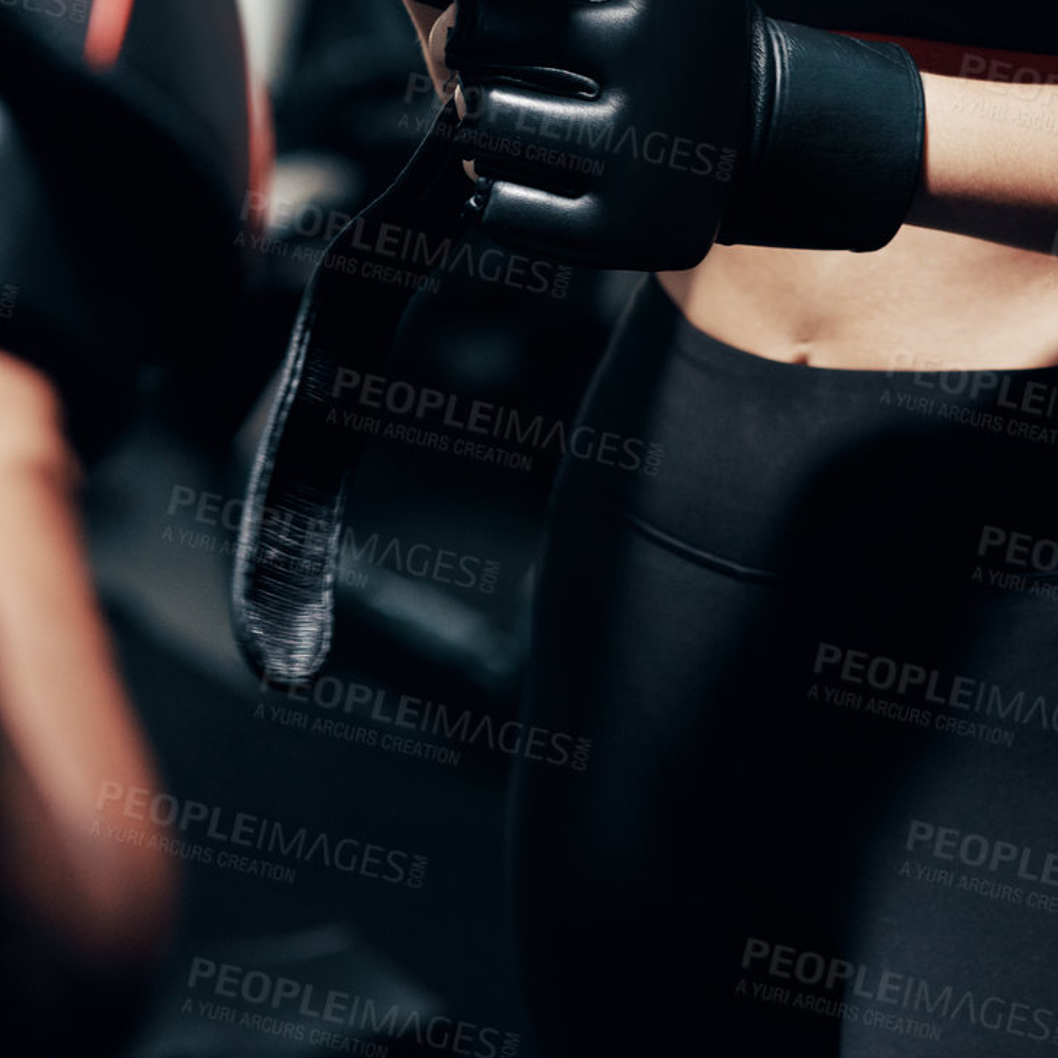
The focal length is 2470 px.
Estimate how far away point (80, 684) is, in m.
1.11
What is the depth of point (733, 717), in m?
1.19
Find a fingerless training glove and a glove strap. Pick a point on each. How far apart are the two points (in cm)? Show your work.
Fingerless training glove: pixel (672, 113), depth ≈ 101.4 cm
Glove strap: pixel (314, 418), depth ≈ 108.5 cm
Gap in the image plane ≈ 19.9 cm
Depth gap = 108.5 - 101.4 = 7.1 cm
Distance = √(gap in the image plane² + depth gap²) = √(19.9² + 7.1²) = 21.1 cm
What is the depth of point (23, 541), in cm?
108.4
